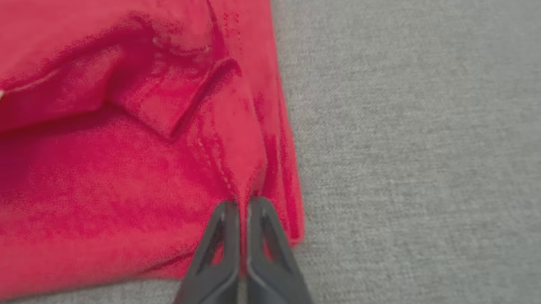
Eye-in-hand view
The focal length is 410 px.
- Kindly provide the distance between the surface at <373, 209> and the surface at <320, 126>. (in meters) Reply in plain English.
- The surface at <320, 126> lies at a distance from the surface at <373, 209> of about 0.031 m.
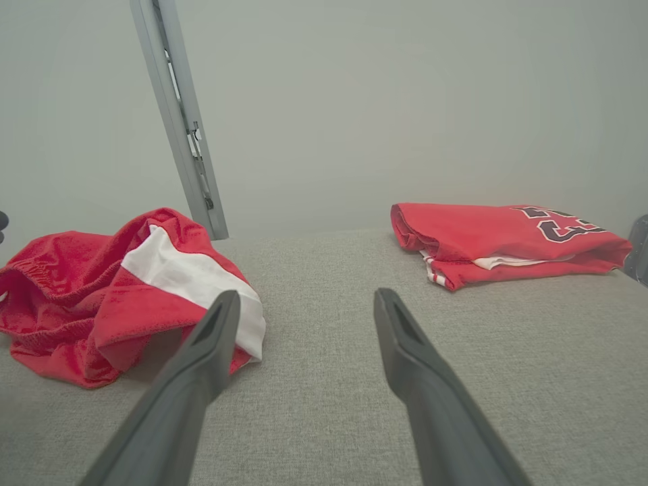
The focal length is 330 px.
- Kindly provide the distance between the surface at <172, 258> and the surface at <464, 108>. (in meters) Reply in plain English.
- The surface at <464, 108> lies at a distance from the surface at <172, 258> of about 0.638 m.
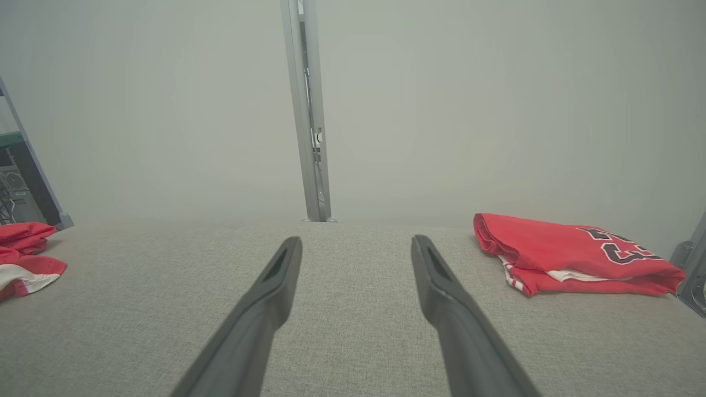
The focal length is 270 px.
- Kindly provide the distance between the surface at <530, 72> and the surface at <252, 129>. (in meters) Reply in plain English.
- The surface at <252, 129> lies at a distance from the surface at <530, 72> of about 0.669 m.
